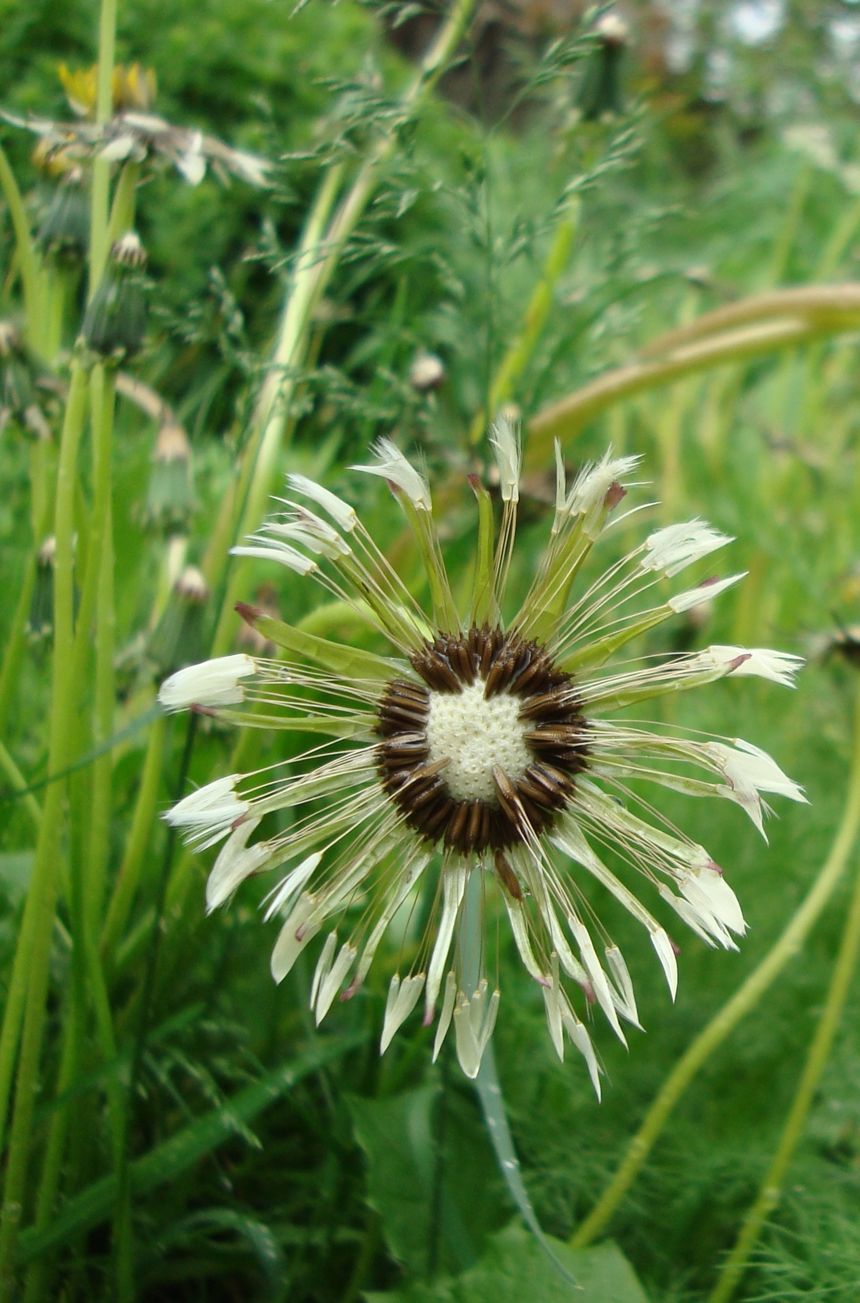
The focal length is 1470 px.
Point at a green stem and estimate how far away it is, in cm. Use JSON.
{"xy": [101, 725], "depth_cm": 12.4}
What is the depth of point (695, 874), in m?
0.099
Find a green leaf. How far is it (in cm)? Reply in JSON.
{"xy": [180, 1148], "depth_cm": 11.6}
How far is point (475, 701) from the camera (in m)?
0.102
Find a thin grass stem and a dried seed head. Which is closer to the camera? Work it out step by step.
Thin grass stem: at (135, 840), depth ≈ 12.2 cm
Dried seed head: at (481, 743), depth ≈ 10.1 cm
Compare the depths: 10.1 < 12.2
Answer: dried seed head
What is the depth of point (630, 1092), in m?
0.154
